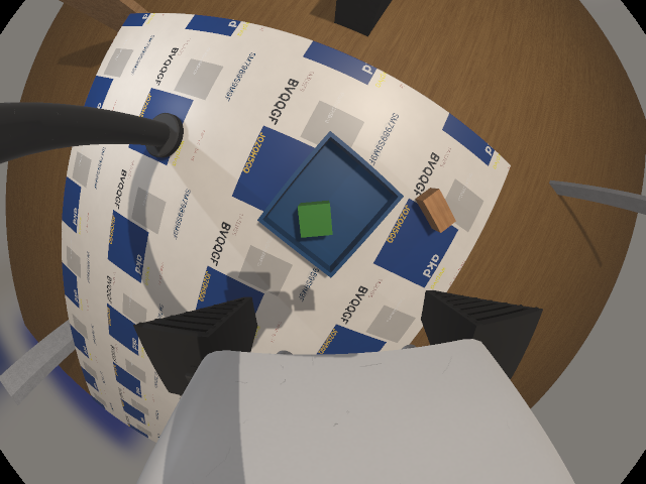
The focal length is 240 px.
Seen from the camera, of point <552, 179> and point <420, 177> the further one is point <552, 179>.
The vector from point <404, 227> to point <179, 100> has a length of fifty-one centimetres.
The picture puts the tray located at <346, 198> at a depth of forty-one centimetres.
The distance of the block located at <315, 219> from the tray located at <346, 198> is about eight centimetres.
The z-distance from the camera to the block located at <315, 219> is thirty-seven centimetres.
